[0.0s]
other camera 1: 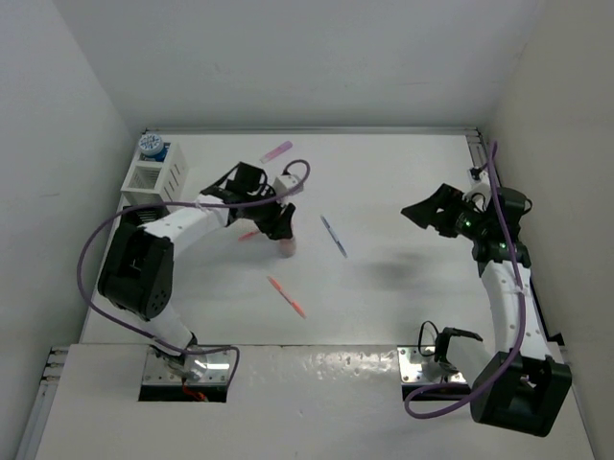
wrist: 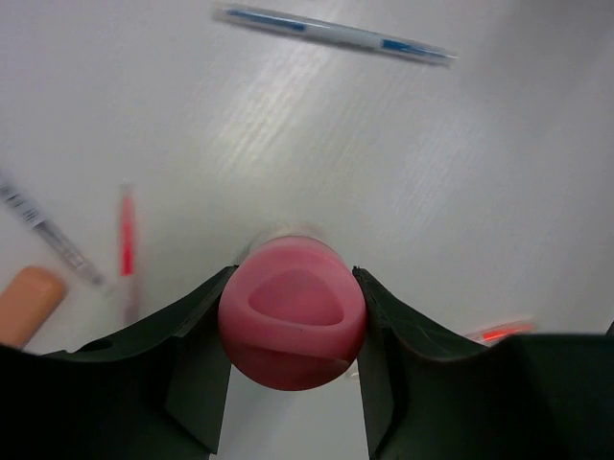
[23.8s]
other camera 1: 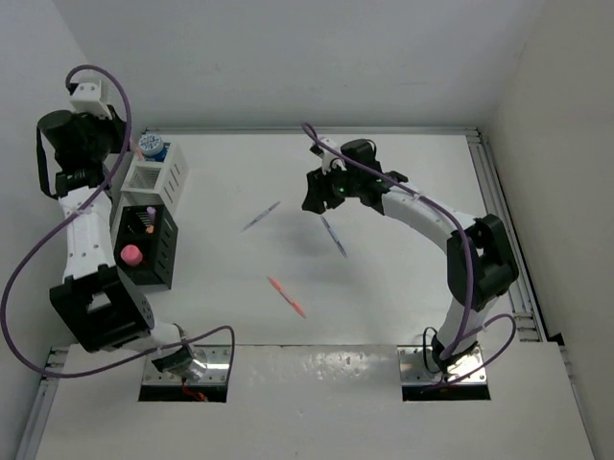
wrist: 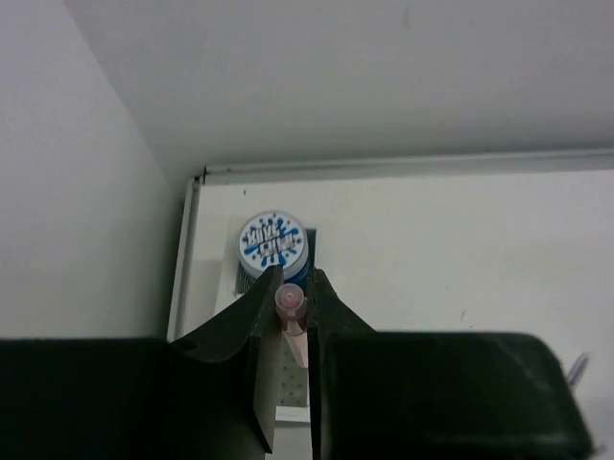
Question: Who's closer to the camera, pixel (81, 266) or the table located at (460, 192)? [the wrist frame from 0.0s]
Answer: pixel (81, 266)

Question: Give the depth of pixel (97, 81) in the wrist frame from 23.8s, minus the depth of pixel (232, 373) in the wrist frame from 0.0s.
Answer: 22.3 centimeters

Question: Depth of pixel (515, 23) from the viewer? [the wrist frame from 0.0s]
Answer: 25.5 centimeters

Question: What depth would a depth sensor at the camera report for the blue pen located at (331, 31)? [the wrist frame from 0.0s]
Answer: 22.8 centimeters

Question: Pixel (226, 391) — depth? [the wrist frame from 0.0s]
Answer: 12.1 centimeters

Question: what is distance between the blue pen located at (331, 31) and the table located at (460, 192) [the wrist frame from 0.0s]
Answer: 13.6 centimeters

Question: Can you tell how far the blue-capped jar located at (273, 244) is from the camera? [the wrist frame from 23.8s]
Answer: 33.5 centimeters

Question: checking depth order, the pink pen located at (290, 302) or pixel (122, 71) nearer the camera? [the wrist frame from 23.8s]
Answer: the pink pen located at (290, 302)

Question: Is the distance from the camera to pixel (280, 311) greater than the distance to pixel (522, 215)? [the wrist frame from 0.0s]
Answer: no

